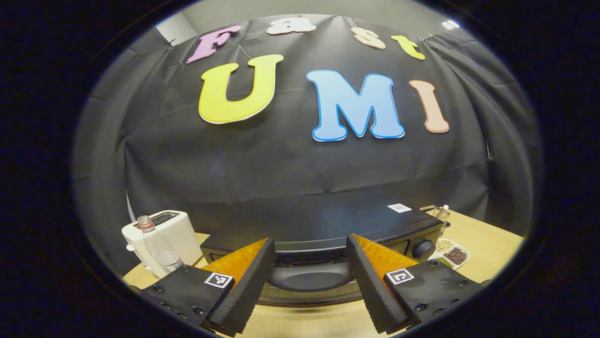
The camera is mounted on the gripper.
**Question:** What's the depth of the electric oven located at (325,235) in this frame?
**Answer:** 18.5 centimetres

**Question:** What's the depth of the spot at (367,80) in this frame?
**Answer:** 49.7 centimetres

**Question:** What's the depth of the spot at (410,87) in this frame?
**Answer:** 50.2 centimetres

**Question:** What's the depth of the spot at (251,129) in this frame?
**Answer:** 48.4 centimetres

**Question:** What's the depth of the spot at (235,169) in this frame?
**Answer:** 48.3 centimetres

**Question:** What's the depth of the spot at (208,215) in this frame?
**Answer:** 48.7 centimetres

